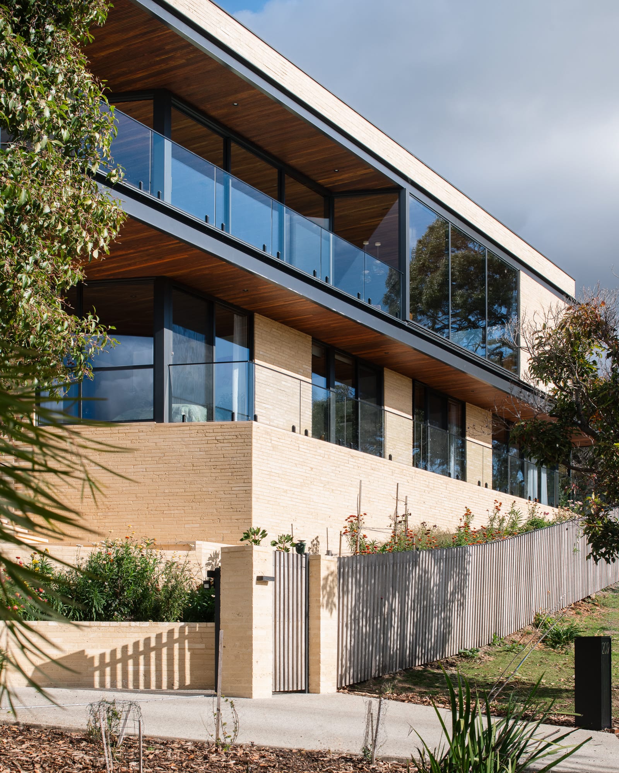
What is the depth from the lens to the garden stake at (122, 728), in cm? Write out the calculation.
Edge pixels: (130, 705), (118, 746)
Physical span across the view ≈ 34.9 cm
Apparent span = sqrt((130 - 118)^2 + (746 - 705)^2) = 43 px
Focal length ≈ 880 px
Depth = focal length * physical span / apparent span = 880 * 34.9 / 43 = 714.2 cm
